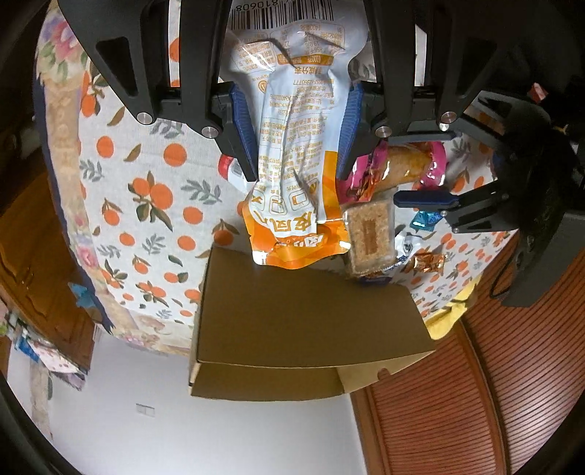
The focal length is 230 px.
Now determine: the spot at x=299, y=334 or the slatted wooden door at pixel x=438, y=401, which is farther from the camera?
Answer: The slatted wooden door at pixel x=438, y=401.
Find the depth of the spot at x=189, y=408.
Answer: ~127cm.
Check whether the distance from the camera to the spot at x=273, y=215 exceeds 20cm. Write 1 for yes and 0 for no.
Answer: 0
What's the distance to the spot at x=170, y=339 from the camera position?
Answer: ~97cm.
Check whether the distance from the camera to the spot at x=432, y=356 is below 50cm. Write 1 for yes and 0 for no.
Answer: 0
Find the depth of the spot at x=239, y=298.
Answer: ~19cm.
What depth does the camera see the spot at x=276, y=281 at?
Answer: ~23cm.
